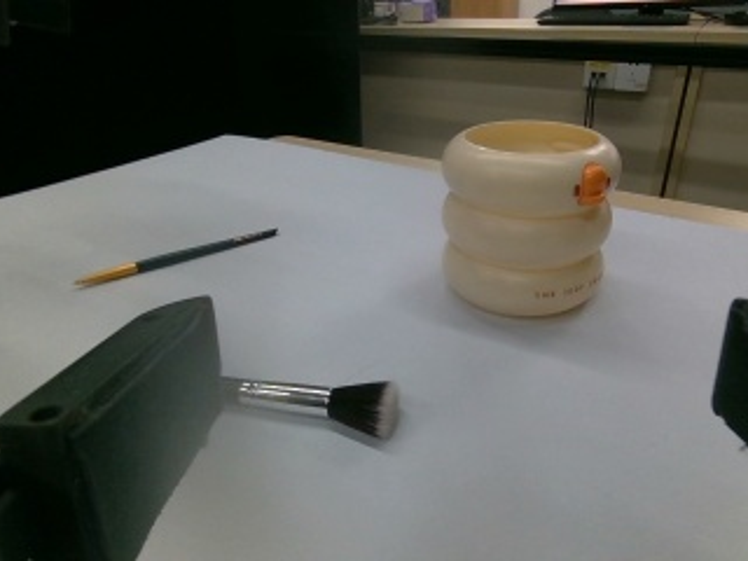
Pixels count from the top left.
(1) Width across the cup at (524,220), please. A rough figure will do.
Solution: 97 mm.
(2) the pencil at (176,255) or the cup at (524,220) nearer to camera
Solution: The cup.
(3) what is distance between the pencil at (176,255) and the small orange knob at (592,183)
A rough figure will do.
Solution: 298 mm.
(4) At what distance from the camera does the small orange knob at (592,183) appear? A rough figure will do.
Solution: 260 mm.
